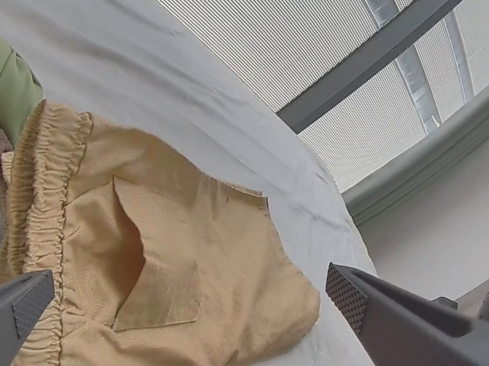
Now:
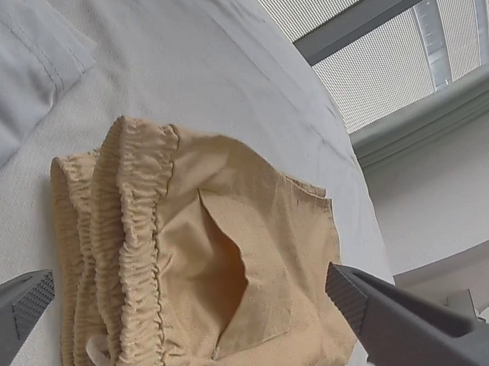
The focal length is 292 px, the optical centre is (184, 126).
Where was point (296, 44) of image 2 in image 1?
[281, 111]
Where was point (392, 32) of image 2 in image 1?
[376, 85]
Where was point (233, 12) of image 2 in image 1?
[217, 104]
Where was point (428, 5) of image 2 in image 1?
[407, 52]
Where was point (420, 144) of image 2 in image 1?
[416, 189]
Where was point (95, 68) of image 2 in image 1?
hidden
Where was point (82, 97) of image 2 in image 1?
hidden
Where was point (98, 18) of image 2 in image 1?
hidden
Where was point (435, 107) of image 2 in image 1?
[426, 152]
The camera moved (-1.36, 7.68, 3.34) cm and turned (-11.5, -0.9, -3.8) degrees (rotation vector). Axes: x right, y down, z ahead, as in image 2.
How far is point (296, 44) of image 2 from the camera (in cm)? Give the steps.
Match in image 1: (281, 111)
Lens distortion: too large to triangulate
Depth: about 143.4 cm
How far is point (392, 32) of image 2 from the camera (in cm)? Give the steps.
Match in image 1: (376, 85)
Lens distortion: too large to triangulate
Depth: about 125.2 cm
